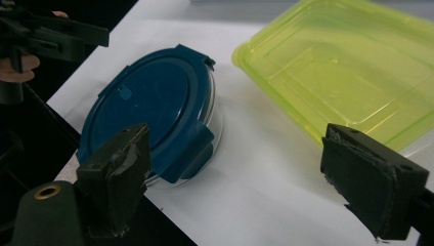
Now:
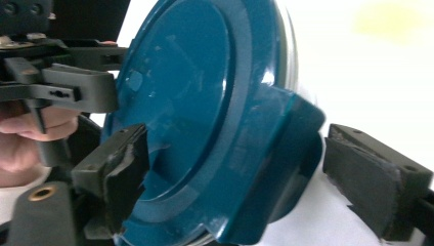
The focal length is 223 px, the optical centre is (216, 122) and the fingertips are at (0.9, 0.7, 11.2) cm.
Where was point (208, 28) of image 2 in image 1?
[177, 81]
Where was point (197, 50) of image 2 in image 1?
[168, 92]
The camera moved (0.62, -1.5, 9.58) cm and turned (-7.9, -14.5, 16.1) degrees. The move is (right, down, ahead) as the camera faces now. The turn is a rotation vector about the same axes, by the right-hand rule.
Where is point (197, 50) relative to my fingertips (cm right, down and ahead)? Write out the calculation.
In image 1: (168, 92)
Lens distortion: small
Corrected for the turn = (168, 92) rotated by (7.9, 14.5, -16.1) degrees = (213, 68)
Parallax in y = 68 - 50 = 18 px
Pixels from centre = 68 - 122 = -54 px
Depth = (focal length * move down - pixels from centre * move ahead) / parallax = (223 * (-1.5) - (-54) * 9.58) / 18 = (-334.5 - (-517.32)) / 18 = 182.82 / 18 = 10.2 cm
Right of the camera = (x - centre x) * depth / focal length = (197 - 216) * 10.2 / 223 = -0.9 cm
Down from the camera = (y - centre y) * depth / focal length = (50 - 122) * 10.2 / 223 = -3.3 cm
Offset = (right, down, depth) - fingertips = (-0.9, -3.3, 10.2) - (0.9, 0.7, 11.2) = (-1.8, -4.0, -1.0) cm
Between the fingers? no
